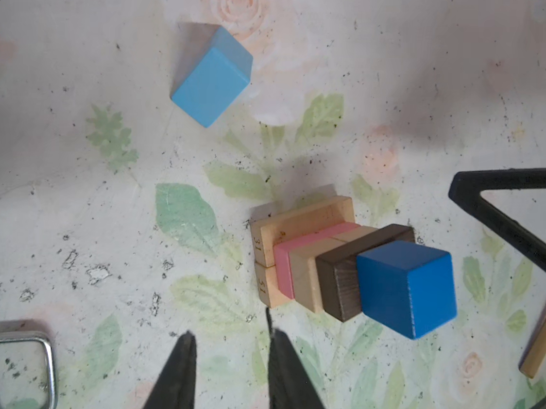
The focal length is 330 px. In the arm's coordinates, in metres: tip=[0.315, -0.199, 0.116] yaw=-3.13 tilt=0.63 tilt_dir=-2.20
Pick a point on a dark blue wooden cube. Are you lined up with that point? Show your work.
Dark blue wooden cube: pixel (405, 287)
Spot straight below the gripper: (159, 267)
Error right in the image ≈ 0.087 m
Error up in the image ≈ 0.004 m
Image right, in the arm's axes = (cos(yaw), sin(yaw)) = (cos(-3.13), sin(-3.13)) = (-1.000, -0.012)
Image up, in the arm's axes = (-sin(yaw), cos(yaw)) = (0.012, -1.000)
Move = error right · image right + error up · image up = 0.087 · (-1.000, -0.012) + 0.004 · (0.012, -1.000) = (-0.087, -0.005) m
Target = tip + move = (0.315, -0.199) + (-0.087, -0.005) = (0.228, -0.204) m
Length of the move = √((-0.087)² + (-0.005)²) = 0.087 m
Lined up (within 0.02 m)? 0.087 ≥ 0.02, so no
